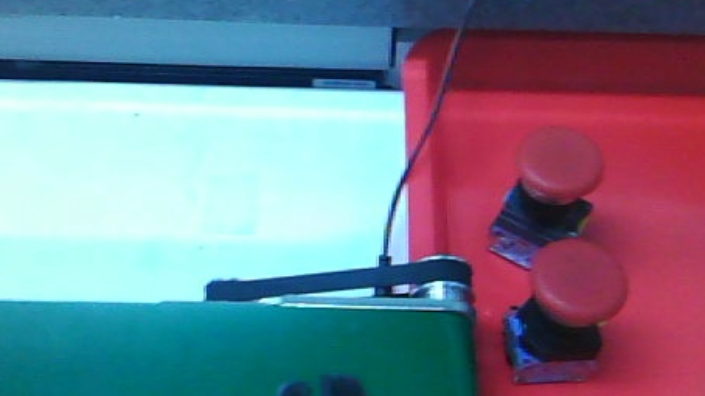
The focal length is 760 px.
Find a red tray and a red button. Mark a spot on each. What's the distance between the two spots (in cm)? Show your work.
Red tray: pixel (701, 121), depth ≈ 44.1 cm
Red button: pixel (576, 280), depth ≈ 30.0 cm
Gap in the image plane ≈ 14.5 cm
Depth gap = 44.1 − 30.0 = 14.1 cm
Straight-line distance = √(gap in the image plane² + depth gap²) = √(14.5² + 14.1²) = 20.2 cm
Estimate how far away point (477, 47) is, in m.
0.432
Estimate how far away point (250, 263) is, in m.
0.401
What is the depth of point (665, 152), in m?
0.430
